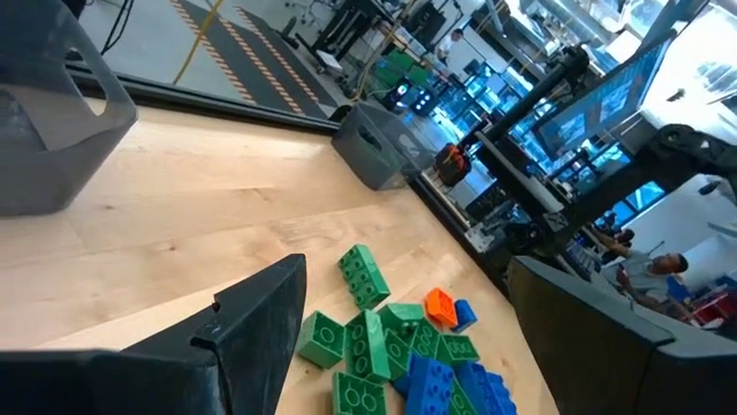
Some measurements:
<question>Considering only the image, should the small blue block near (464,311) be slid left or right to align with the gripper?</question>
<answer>left</answer>
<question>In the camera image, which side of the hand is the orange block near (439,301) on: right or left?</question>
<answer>right</answer>
